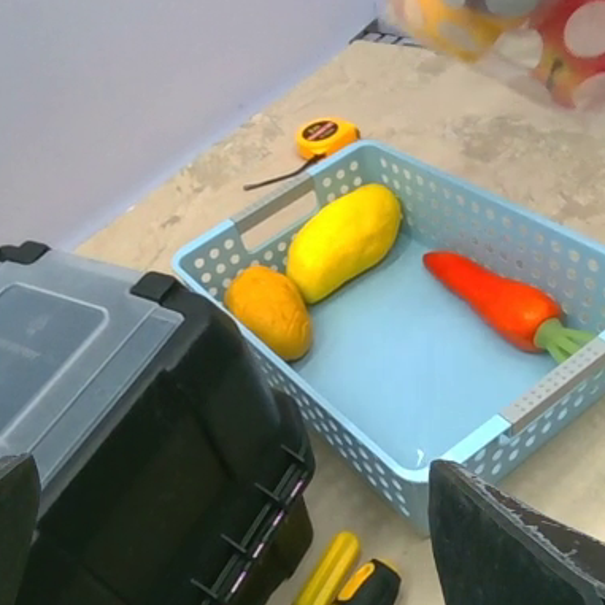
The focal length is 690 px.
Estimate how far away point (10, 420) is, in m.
0.289
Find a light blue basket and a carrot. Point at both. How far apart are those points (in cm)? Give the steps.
Light blue basket: at (416, 391), depth ≈ 49.9 cm
Carrot: at (524, 315), depth ≈ 47.8 cm
Gap in the image plane ≈ 8.9 cm
Depth gap = 49.9 − 47.8 = 2.1 cm
Straight-line distance = √(gap in the image plane² + depth gap²) = √(8.9² + 2.1²) = 9.1 cm
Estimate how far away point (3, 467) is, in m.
0.132
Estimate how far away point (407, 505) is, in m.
0.399
